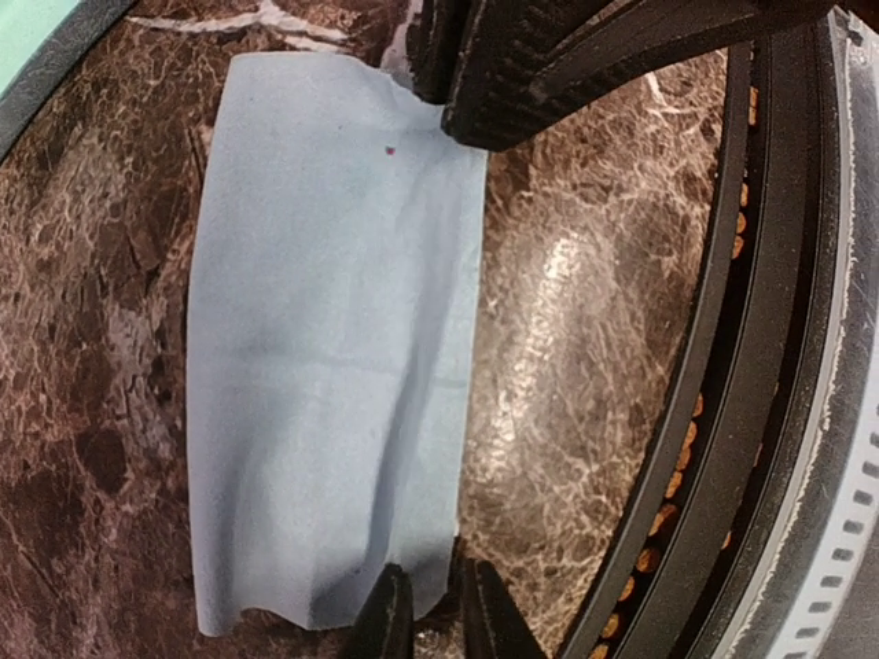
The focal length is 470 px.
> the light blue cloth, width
~2.5 inches
